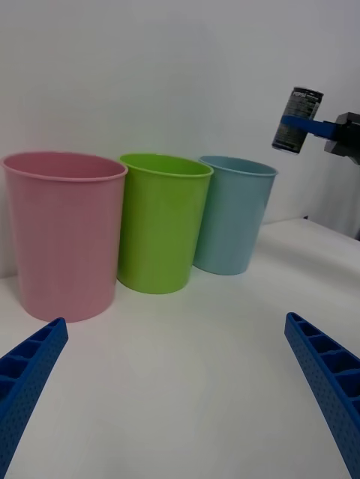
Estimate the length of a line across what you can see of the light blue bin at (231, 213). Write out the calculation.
True size ≈ 25.2 cm
Opposite edges: (232, 275), (238, 159)
Size in the image = √((238 - 232)² + (275 - 159)²) = 116 px
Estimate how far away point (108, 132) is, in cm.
53.1
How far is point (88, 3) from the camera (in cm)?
43.6
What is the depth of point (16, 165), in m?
0.41
